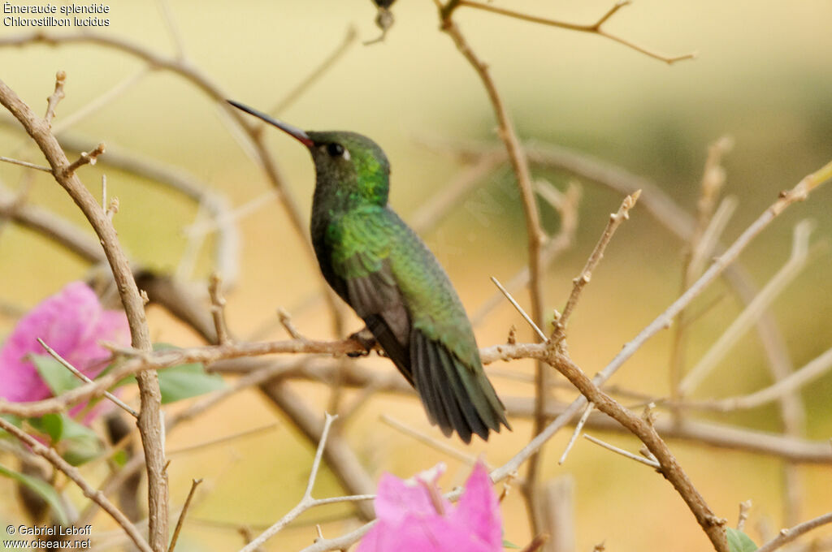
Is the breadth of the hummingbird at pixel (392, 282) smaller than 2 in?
yes

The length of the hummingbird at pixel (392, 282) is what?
3.6 in or so.

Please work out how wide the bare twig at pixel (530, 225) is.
Looks like 0.1 in.

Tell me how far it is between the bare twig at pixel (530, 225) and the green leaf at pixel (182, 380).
I'd say 3.5 in.

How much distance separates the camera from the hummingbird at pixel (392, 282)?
The camera is 10.8 in from the hummingbird at pixel (392, 282).

